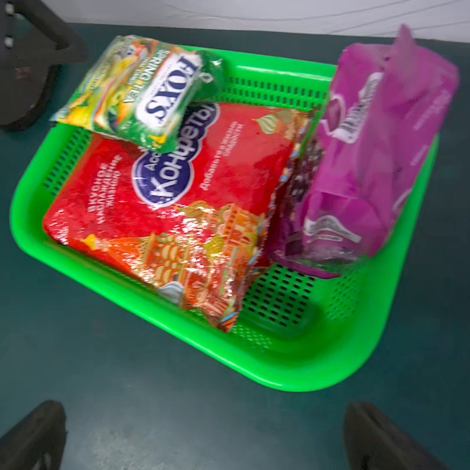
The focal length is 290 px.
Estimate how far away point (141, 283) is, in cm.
28.9
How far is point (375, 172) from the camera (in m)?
0.182
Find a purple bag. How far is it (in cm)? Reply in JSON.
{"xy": [393, 83], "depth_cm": 18.0}
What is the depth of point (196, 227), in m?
0.275
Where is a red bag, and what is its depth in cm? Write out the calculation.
Pixel: (168, 215)
Edges: (136, 277), (205, 104)
Size in the image = √((205 - 136)² + (277 - 104)²) = 186 px
Actual size ≈ 18.3 cm
Distance = focal length · actual size / size in the image = 290 · 18.3 / 186 = 28.5 cm
